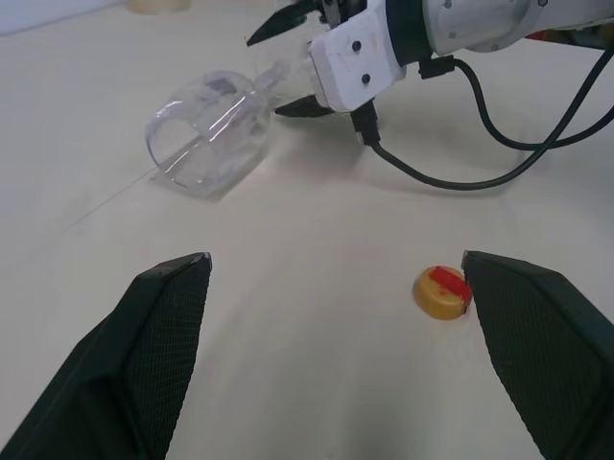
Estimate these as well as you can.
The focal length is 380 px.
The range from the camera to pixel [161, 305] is 3 in.
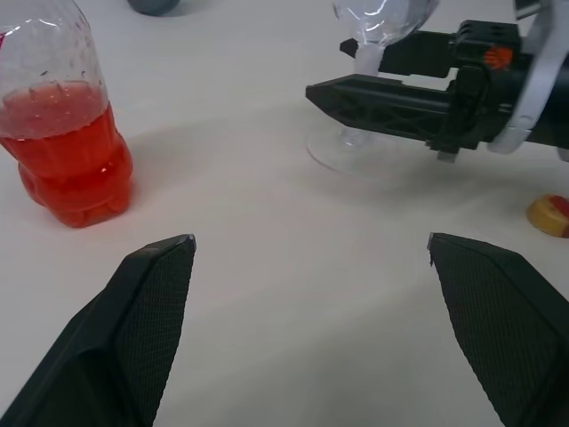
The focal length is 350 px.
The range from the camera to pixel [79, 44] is 7 in.
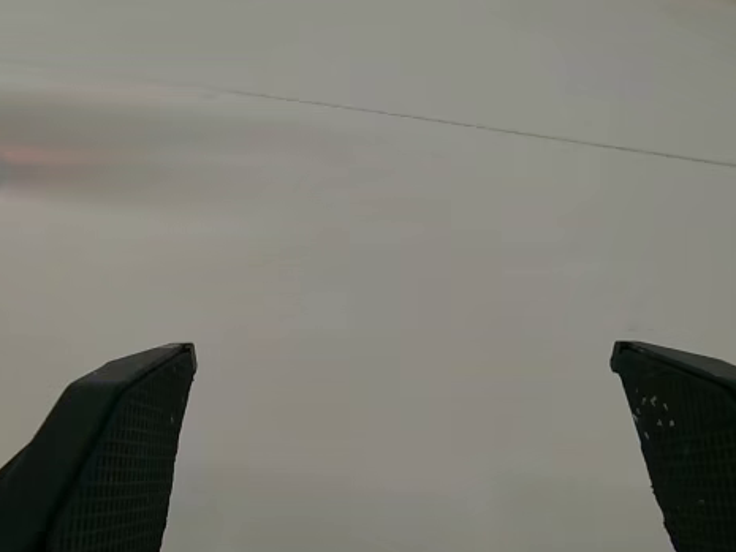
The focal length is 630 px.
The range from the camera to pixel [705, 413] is 3 in.
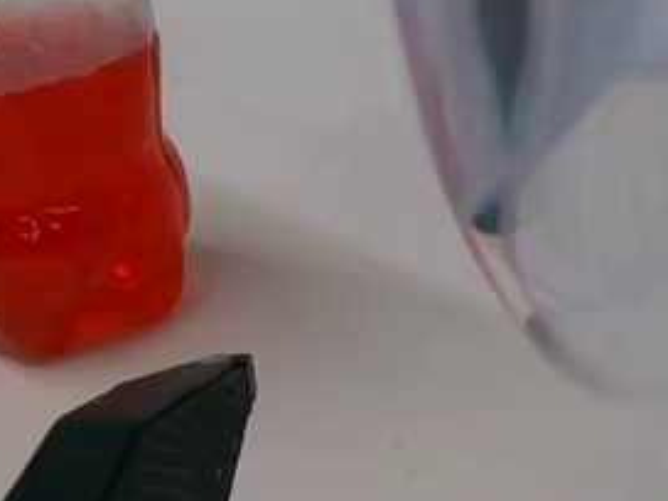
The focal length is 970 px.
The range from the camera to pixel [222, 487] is 4 in.
